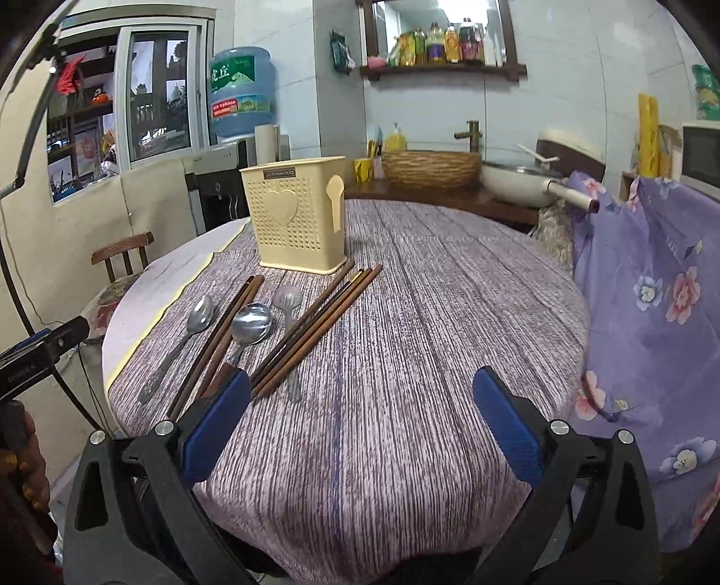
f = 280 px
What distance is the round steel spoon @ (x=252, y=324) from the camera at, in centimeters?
25 cm.
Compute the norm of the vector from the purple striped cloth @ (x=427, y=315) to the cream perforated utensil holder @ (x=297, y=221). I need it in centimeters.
20 cm.
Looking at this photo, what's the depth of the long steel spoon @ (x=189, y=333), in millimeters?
267 mm.
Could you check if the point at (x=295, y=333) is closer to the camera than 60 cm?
Yes.
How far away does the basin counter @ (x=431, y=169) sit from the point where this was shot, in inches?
32 in.
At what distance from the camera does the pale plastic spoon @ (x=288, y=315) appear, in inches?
11 in.
